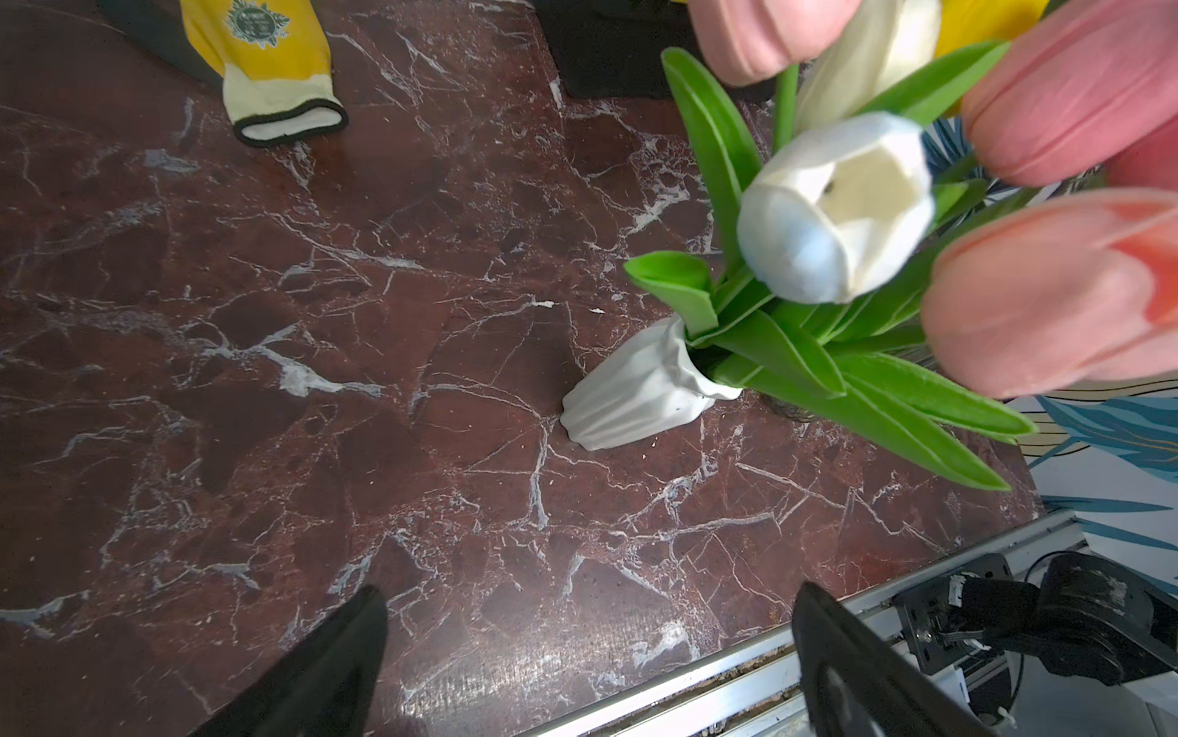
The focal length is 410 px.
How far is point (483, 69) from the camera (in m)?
0.43
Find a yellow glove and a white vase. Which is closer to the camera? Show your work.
Yellow glove: at (264, 44), depth ≈ 34.1 cm
White vase: at (648, 390), depth ≈ 22.9 cm
Depths: 22.9 < 34.1
Closer: white vase
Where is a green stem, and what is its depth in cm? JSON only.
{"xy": [783, 101], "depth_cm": 10.9}
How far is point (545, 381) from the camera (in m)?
0.36
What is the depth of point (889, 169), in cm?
6.7
